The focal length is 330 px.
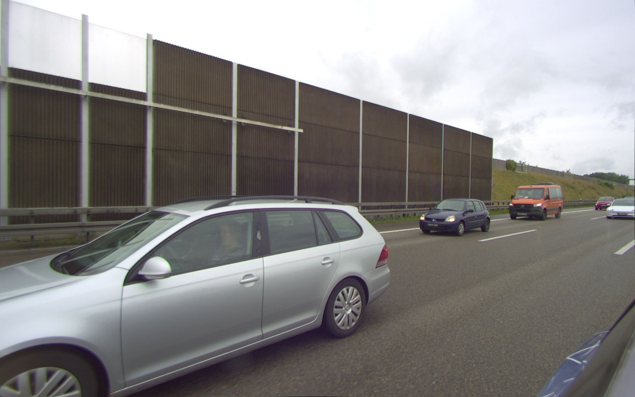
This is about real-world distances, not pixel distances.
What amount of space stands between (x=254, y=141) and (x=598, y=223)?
18.4 m

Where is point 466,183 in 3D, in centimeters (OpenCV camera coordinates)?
(1357, -96, 2902)

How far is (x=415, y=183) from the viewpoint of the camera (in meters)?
23.9

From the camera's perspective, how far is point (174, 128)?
13.0 metres

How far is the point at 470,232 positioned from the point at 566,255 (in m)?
5.08

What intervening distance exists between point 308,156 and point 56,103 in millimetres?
10504

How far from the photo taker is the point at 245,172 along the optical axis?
14993 millimetres

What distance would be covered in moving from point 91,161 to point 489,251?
12.8 meters

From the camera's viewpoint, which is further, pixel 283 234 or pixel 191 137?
pixel 191 137

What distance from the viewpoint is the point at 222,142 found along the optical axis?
14.3m

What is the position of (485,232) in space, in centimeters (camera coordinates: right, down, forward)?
(698, 145, 1334)

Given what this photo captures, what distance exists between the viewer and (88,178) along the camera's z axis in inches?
443

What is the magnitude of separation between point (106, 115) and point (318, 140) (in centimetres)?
988

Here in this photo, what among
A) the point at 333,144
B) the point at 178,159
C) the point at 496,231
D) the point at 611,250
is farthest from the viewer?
the point at 333,144

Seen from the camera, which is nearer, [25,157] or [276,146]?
[25,157]

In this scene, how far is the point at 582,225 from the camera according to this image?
16.7 m

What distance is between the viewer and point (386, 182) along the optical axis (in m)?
21.7

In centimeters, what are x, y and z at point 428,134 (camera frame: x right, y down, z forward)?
(875, -437, 2491)

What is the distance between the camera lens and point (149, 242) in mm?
3688

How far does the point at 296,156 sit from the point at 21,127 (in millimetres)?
10627

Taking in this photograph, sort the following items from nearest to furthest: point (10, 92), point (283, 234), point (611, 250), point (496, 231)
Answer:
1. point (283, 234)
2. point (611, 250)
3. point (10, 92)
4. point (496, 231)

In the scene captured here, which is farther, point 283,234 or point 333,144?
point 333,144

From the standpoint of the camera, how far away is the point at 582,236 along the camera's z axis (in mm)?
12025
